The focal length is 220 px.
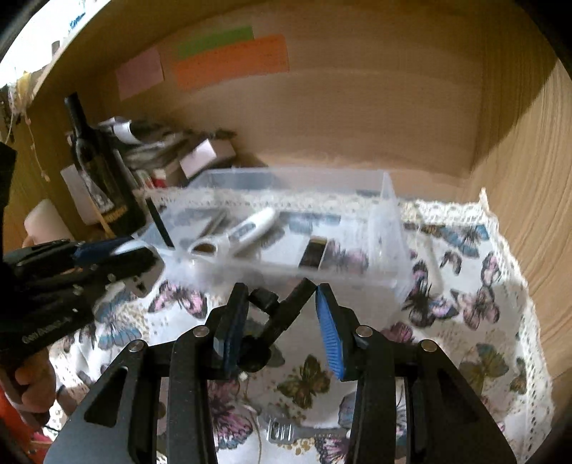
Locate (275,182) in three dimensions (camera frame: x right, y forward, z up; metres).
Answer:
(-0.007, 0.298, 0.076)

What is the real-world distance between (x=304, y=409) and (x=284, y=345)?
0.062 meters

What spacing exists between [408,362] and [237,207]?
0.312 m

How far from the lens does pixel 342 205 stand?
0.305 metres

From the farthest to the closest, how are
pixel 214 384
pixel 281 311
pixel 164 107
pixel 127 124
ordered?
pixel 164 107, pixel 127 124, pixel 214 384, pixel 281 311

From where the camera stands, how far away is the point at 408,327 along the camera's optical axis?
171mm

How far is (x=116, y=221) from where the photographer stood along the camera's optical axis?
30.8 centimetres

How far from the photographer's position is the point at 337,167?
0.353 m

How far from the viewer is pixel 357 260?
24.0 centimetres

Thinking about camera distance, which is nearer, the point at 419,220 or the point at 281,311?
the point at 281,311

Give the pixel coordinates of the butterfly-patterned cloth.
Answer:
(475, 307)

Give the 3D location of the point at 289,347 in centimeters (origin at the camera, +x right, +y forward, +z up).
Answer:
(0.8, 17.8, -9.7)

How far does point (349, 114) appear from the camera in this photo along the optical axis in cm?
28.5

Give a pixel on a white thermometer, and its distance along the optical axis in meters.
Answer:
(250, 225), 0.278 meters

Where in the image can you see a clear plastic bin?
[389, 200]

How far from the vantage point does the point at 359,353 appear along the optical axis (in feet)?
0.227

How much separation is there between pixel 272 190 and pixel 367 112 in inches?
7.46

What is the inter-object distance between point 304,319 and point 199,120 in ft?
1.214

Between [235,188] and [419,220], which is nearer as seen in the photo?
[419,220]

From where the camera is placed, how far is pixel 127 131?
0.253 m
